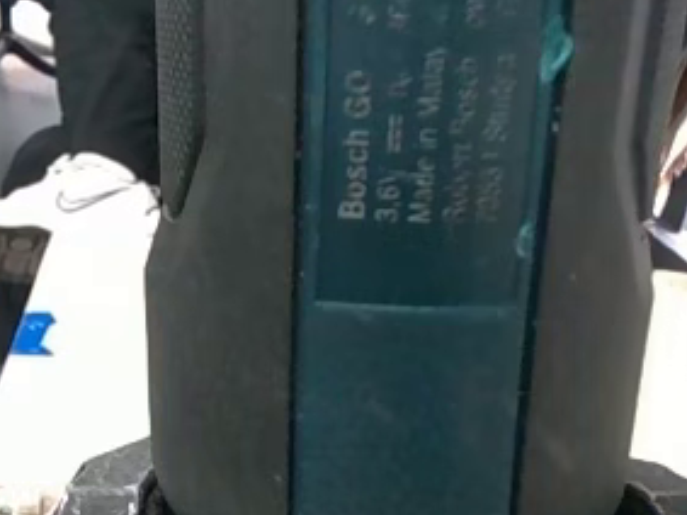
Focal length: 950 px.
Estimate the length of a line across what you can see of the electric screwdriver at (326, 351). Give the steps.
Physical size: about 3.5 cm
Edge pixels: (150, 350), (641, 355)
Apparent size = sqrt((641 - 150)^2 + (355 - 350)^2) = 491 px
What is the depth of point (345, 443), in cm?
6.3
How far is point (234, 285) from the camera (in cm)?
6.3
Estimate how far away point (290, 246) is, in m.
0.06
